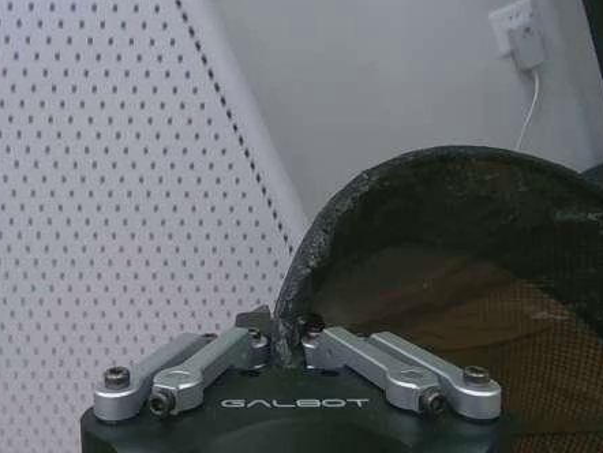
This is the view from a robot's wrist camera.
Figure out whether the surface at (86, 307) or the surface at (356, 68) is nearer the camera.
The surface at (86, 307).

Given the surface at (525, 115) and the surface at (83, 94), return the one closer to the camera.
The surface at (83, 94).

Say whether the surface at (64, 108) sits closer to the lens than the surface at (322, 0) does.
Yes.

Distance of the surface at (194, 283) from the lens?
57.8 cm.

Please determine how far apart the surface at (322, 0) and the surface at (86, 307) are.
69.8 cm.

